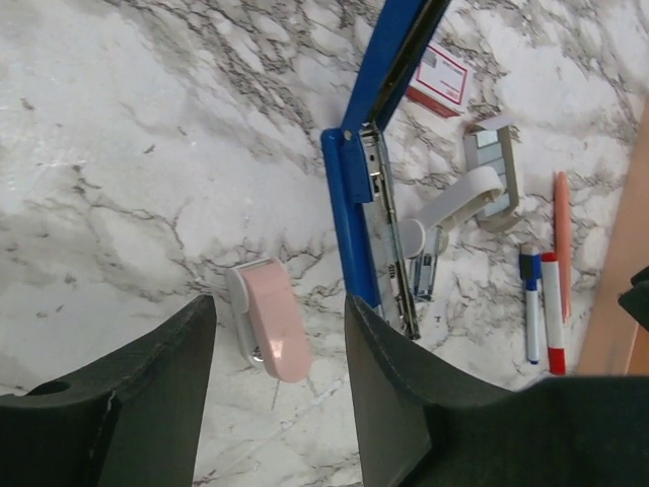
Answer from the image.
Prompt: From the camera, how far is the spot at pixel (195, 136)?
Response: Roughly 23.2 cm.

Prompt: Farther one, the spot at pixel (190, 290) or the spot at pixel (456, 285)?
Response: The spot at pixel (456, 285) is further.

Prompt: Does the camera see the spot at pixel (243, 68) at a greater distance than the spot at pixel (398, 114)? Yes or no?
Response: no

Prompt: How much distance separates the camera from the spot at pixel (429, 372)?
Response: Approximately 8.3 cm.

